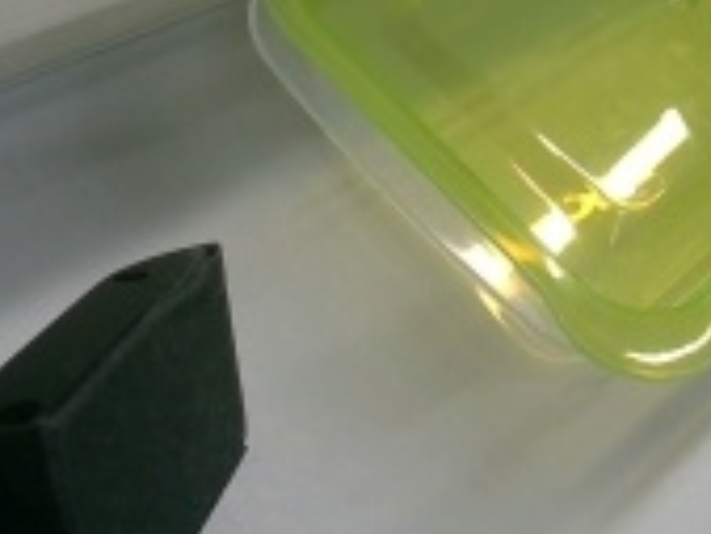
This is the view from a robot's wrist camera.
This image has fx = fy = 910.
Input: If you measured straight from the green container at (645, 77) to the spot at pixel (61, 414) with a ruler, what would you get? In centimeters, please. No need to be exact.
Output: It's about 20 cm.
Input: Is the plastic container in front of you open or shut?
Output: Shut
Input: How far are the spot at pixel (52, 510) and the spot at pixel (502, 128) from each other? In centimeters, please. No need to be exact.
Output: About 16 cm, straight-line.
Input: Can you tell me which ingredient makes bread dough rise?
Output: Yeast
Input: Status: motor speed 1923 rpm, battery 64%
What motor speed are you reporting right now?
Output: 1923 rpm
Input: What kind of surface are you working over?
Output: A smooth grey surface
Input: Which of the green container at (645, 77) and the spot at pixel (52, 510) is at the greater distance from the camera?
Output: The green container at (645, 77), by depth.
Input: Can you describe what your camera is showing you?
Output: I see a clear plastic container with a translucent green lid at the upper right, with bright reflections shining on it. A dark, blocky gripper finger reaches in from the lower left. Both are over a plain grey surface.
